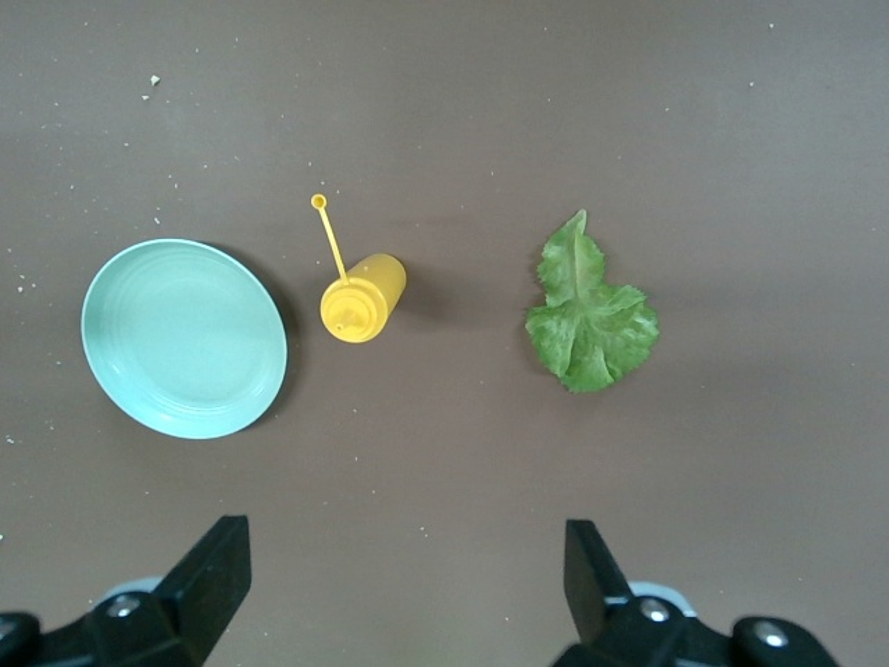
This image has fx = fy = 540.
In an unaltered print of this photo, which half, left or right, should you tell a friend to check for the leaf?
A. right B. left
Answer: A
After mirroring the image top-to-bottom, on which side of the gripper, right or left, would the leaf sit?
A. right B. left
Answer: A
